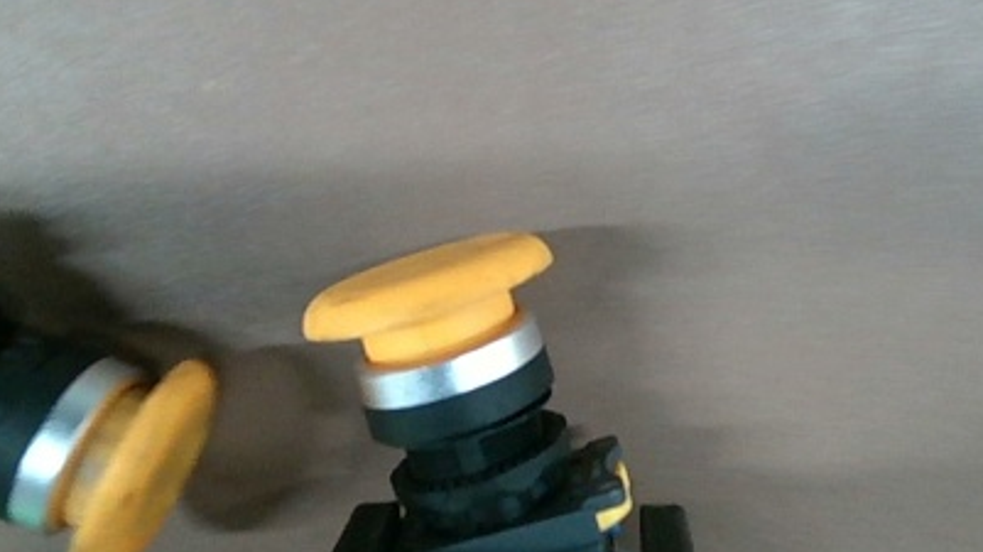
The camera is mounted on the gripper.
- depth to the yellow-capped button at <437, 302>: 5.3in
- the yellow-capped button at <437, 302> end-to-end length: 1.3in
